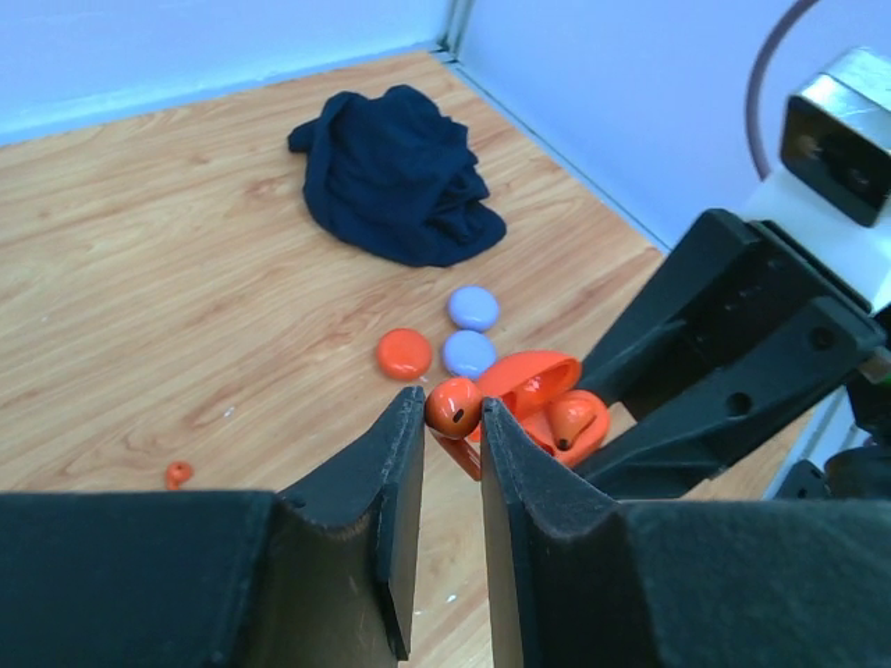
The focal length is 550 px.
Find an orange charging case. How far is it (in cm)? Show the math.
Position in the image: (531, 379)
Edges: (508, 356), (602, 443)
Size in pixels = sqrt((602 - 508)^2 + (443 - 356)^2) = 128 px
Actual size ≈ 4.4 cm
Distance = focal length * actual size / size in pixels = 550 * 4.4 / 128 = 18.9 cm
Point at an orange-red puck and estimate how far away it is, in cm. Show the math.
Position in the image: (404, 348)
Edges: (376, 354), (432, 354)
Size in pixels = 432 - 376 = 56 px
Actual size ≈ 4.8 cm
Distance = focal length * actual size / size in pixels = 550 * 4.8 / 56 = 47.1 cm
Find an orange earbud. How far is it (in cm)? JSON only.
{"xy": [453, 409], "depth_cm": 13.8}
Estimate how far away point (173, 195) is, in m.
0.524
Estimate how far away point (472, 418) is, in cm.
14.0
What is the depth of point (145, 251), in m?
0.480
